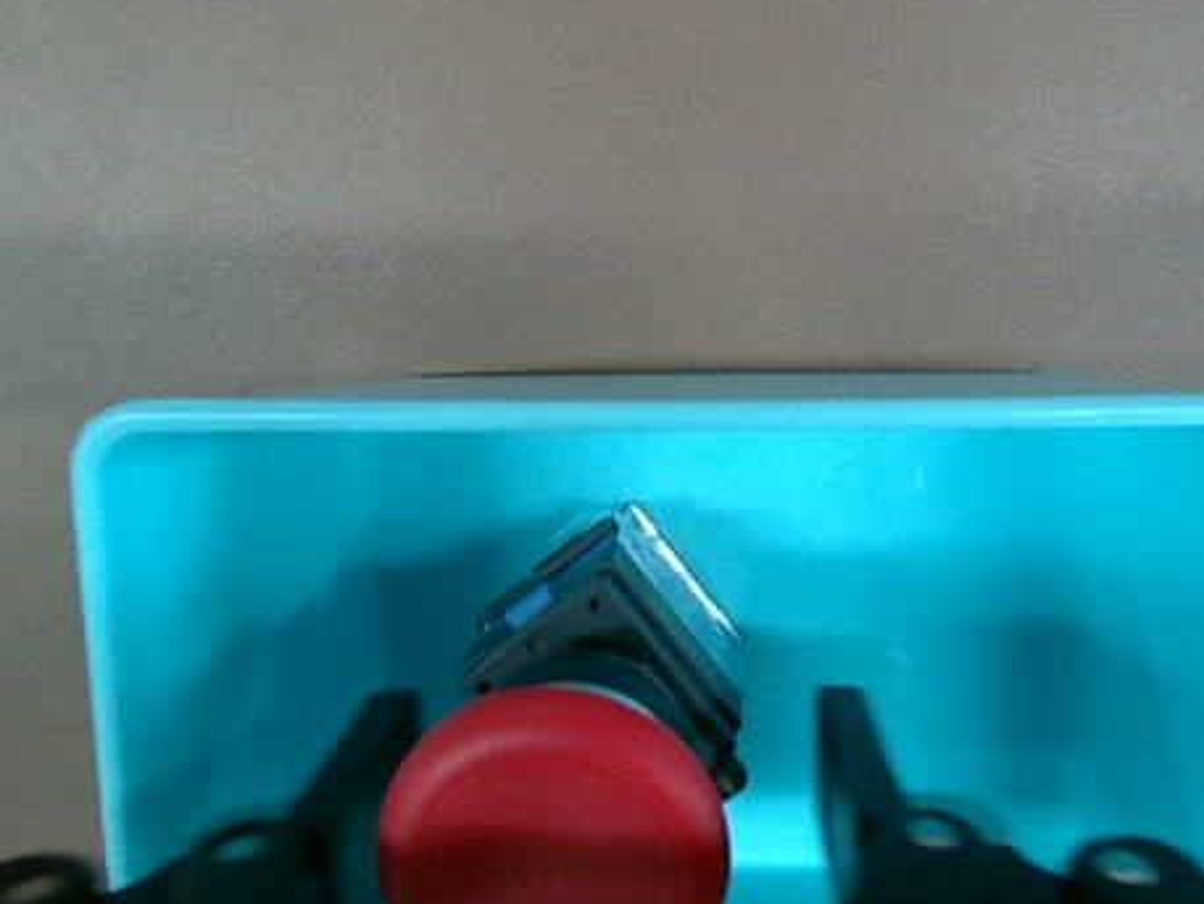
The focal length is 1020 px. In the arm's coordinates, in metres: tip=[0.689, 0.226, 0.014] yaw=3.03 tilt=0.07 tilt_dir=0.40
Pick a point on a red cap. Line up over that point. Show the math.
Red cap: pixel (554, 842)
Where the gripper would land: (635, 666)
Gap right in the image ≈ 0.000 m
Gap up in the image ≈ 0.017 m (measured parallel to the ground, though from here the point appears below the landing spot)
Image right, in the arm's axes = (cos(yaw), sin(yaw)) = (cos(3.03), sin(3.03)) = (-0.994, 0.111)
Image up, in the arm's axes = (-sin(yaw), cos(yaw)) = (-0.111, -0.994)
Move = gap right × image right + gap up × image up = 0.000 × (-0.994, 0.111) + 0.017 × (-0.111, -0.994) = (-0.002, -0.017) m
Target = tip + move = (0.689, 0.226) + (-0.002, -0.017) = (0.687, 0.209) m
Distance to move = √((-0.002)² + (-0.017)²) = 0.017 m
Lined up to begin with (within 0.02 m)? 0.017 < 0.02, so yes
